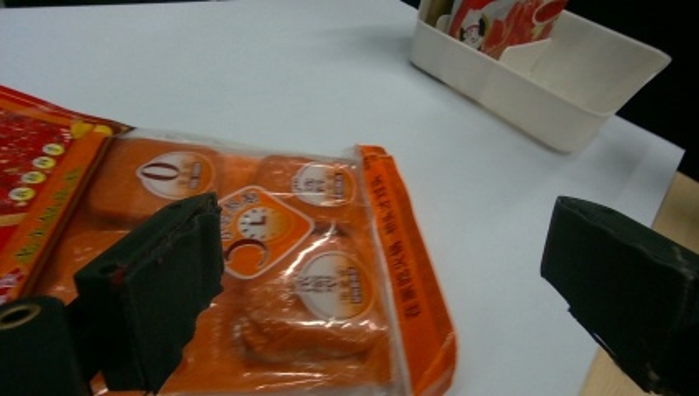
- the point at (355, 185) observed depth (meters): 0.22
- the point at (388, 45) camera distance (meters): 0.46
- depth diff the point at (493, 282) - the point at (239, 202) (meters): 0.03
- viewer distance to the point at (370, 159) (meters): 0.24
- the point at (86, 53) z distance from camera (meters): 0.29
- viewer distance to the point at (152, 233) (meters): 0.07
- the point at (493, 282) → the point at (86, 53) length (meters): 0.36
